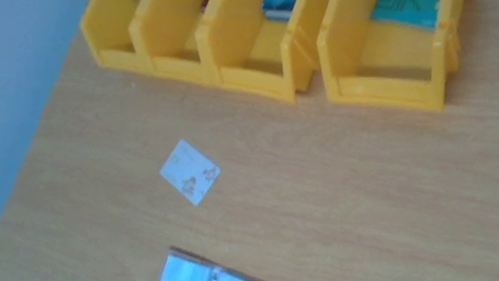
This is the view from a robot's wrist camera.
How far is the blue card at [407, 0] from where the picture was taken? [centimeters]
approximately 46.8 centimeters
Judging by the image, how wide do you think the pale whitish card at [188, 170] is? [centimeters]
approximately 5.4 centimeters
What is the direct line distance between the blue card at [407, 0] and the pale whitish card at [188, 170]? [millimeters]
approximately 328 millimeters
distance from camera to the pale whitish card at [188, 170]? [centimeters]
approximately 54.3 centimeters
